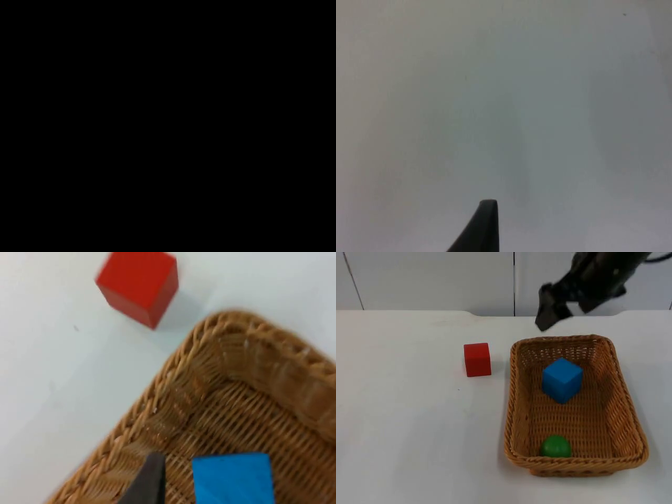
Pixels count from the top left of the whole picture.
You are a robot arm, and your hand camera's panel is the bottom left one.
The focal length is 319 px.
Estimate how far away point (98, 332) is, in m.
0.296
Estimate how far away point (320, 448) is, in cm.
25.9
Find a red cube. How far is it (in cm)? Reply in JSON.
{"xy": [137, 286], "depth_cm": 24.7}
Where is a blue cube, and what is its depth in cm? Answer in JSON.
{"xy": [234, 478], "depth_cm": 21.0}
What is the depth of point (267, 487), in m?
0.208
